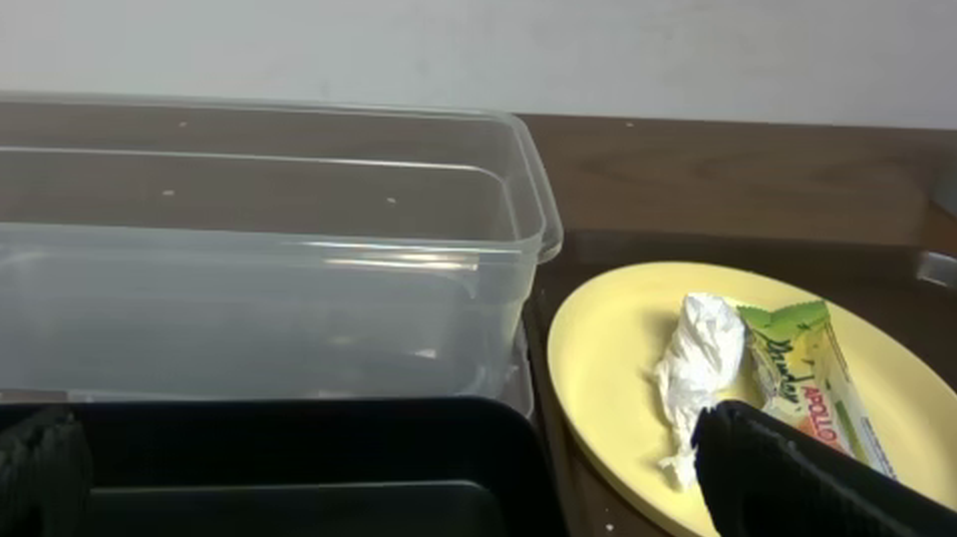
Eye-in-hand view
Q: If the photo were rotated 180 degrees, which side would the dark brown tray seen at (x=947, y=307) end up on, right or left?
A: left
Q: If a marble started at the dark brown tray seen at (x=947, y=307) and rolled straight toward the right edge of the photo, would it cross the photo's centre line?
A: no
